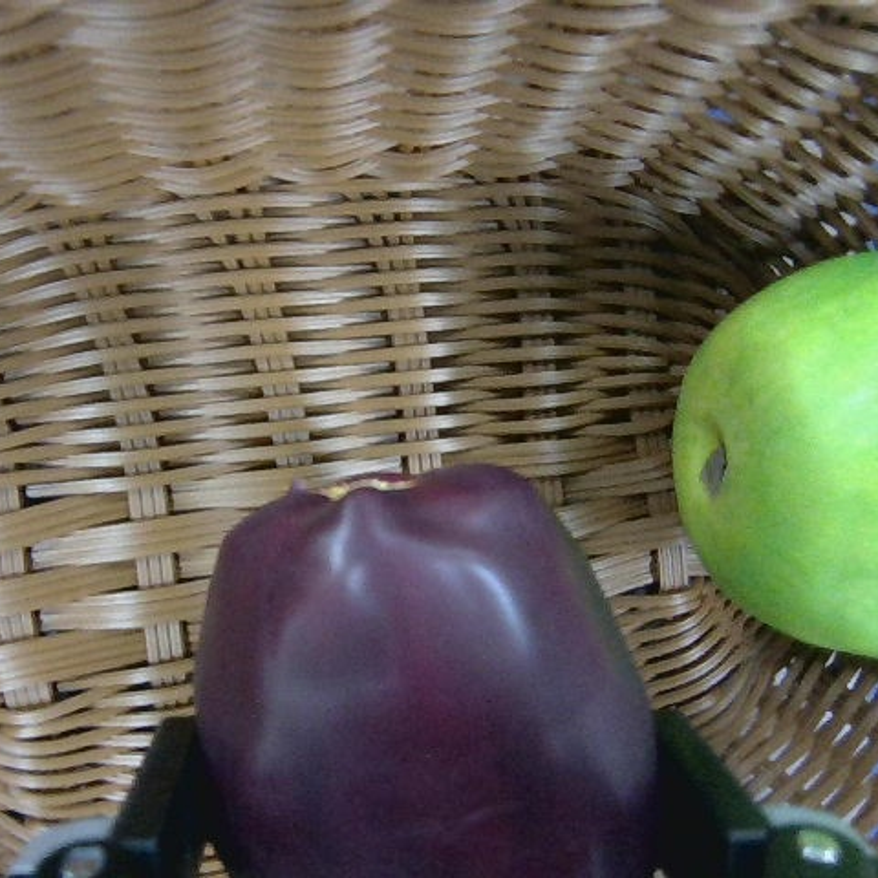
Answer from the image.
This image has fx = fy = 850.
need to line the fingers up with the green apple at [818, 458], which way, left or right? The side of the gripper that the green apple at [818, 458] is on is the right.
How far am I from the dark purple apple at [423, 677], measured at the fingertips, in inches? Right now, the dark purple apple at [423, 677] is 1.2in from the gripper tips.
